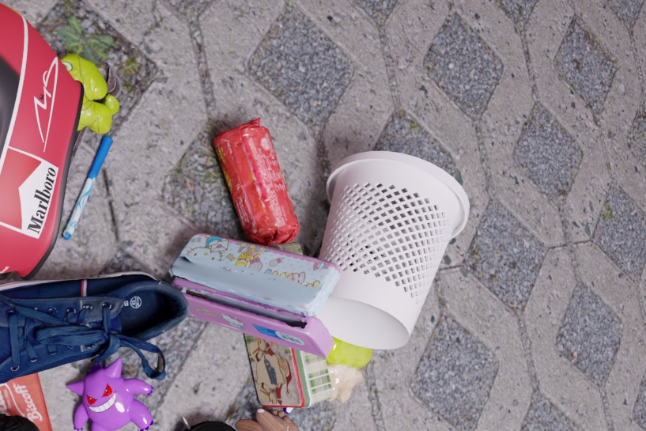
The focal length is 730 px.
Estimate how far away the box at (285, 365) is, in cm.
92.5
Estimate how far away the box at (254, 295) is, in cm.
85.8
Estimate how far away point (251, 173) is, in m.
0.92
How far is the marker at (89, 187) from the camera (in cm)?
88.1
